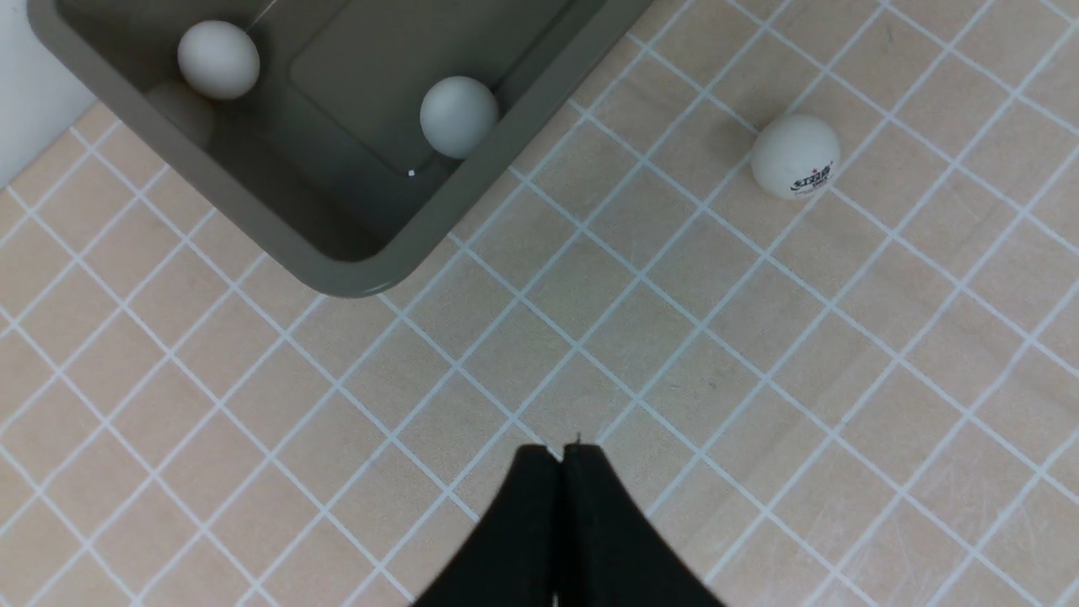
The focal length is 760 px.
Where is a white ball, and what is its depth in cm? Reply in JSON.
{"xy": [796, 148], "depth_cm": 34.7}
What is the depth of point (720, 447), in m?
0.36
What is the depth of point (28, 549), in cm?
39.0
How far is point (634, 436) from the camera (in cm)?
36.8
